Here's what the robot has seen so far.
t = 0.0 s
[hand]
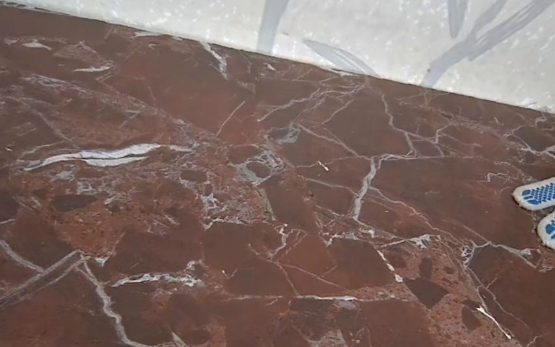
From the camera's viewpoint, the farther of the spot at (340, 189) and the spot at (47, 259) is the spot at (340, 189).
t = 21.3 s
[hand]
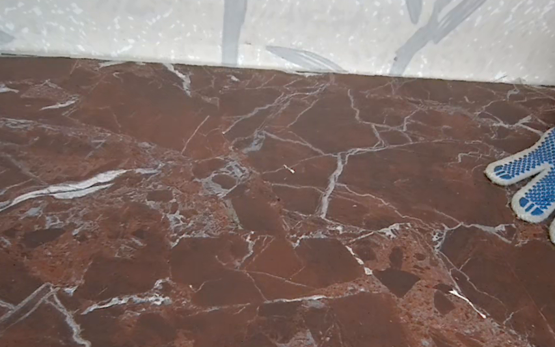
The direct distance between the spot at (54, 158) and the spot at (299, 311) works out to 234 mm.
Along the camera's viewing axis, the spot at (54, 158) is 355 mm out.
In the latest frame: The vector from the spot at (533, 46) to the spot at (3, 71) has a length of 596 mm.
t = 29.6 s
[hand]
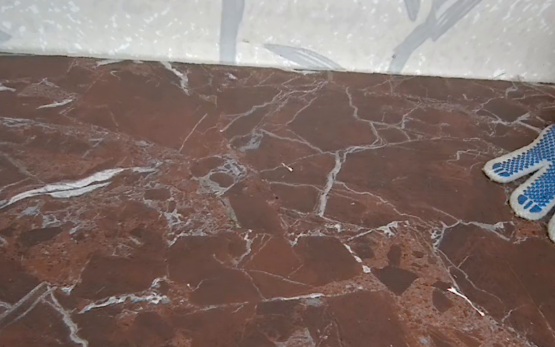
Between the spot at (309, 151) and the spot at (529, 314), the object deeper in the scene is the spot at (309, 151).
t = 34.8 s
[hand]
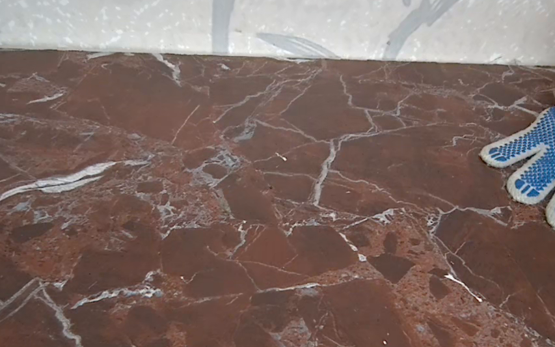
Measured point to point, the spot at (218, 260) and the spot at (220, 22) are 304 mm apart.
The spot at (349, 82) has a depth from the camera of 479 mm.
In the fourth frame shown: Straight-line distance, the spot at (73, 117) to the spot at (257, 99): 170 mm.
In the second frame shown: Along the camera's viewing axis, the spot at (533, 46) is 571 mm out.
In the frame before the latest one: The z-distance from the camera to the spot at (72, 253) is 289 mm.
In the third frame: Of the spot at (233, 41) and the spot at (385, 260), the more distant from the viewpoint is the spot at (233, 41).
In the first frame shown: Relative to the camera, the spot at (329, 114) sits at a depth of 442 mm.
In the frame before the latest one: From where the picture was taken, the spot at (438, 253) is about 338 mm away.
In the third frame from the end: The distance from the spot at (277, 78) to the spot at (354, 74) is 91 mm.
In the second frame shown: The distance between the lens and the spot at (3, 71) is 436 mm.
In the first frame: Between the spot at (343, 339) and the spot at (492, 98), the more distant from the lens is the spot at (492, 98).
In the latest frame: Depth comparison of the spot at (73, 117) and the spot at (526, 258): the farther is the spot at (73, 117).
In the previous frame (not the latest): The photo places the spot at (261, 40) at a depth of 528 mm.
